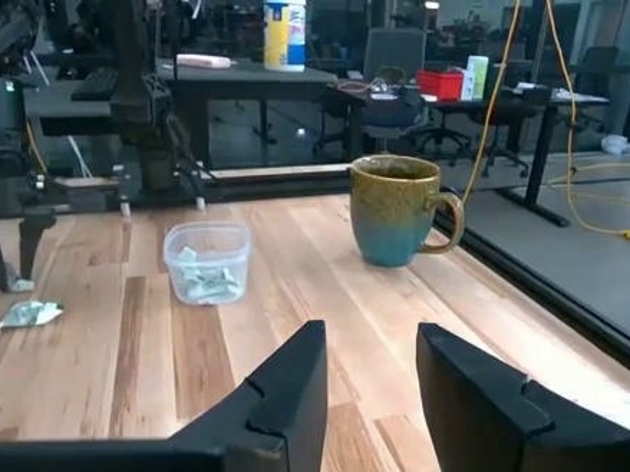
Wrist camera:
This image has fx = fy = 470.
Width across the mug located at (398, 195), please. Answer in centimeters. Looks like 12.1 cm.
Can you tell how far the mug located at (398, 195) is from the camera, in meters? It's roughly 0.488 m from the lens.
